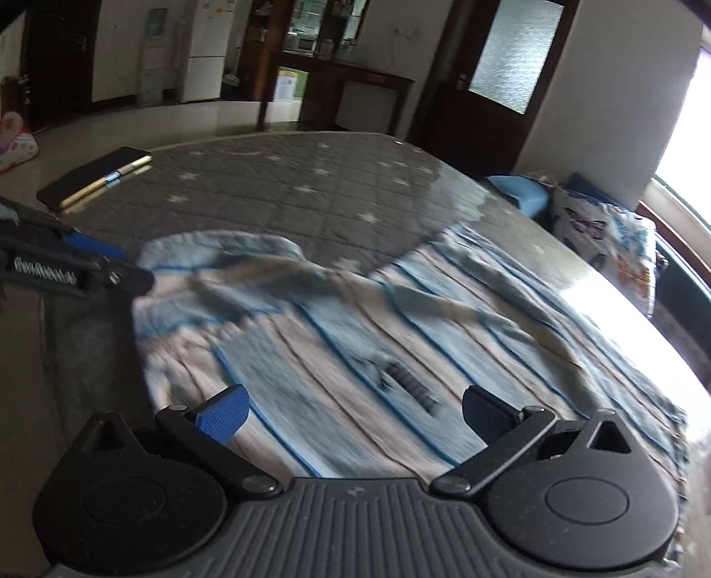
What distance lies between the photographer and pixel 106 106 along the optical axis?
2.492 m

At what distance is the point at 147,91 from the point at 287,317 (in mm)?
4267

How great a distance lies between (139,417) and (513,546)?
18.5 centimetres

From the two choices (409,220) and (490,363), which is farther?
(409,220)

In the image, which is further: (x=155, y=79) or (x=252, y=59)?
(x=252, y=59)

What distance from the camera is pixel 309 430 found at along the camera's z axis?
16.8 cm

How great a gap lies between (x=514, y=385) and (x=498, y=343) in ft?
0.140

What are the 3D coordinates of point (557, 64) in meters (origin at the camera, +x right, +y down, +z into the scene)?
(1.184, -1.412, 1.249)

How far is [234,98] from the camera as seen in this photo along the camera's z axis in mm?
3152

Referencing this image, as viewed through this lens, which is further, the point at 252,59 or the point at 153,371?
the point at 252,59

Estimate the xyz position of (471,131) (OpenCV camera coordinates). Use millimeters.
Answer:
(825, -1237, 1999)

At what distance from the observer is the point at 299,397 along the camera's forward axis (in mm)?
181

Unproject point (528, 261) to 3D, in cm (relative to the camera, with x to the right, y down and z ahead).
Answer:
(24.0, -6.2, 40.8)

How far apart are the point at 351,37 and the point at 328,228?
9.948ft

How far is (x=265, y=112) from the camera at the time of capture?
2219mm

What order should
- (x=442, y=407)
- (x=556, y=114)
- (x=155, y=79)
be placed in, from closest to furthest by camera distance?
1. (x=442, y=407)
2. (x=556, y=114)
3. (x=155, y=79)

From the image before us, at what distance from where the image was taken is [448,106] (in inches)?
80.55

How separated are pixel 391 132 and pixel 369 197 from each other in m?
2.255

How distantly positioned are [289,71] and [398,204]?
4158 mm

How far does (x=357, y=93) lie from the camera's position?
2351 mm

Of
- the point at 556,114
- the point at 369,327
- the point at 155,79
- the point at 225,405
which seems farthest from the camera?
the point at 155,79

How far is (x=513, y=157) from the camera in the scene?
5.949ft

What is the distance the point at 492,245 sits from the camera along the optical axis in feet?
1.336
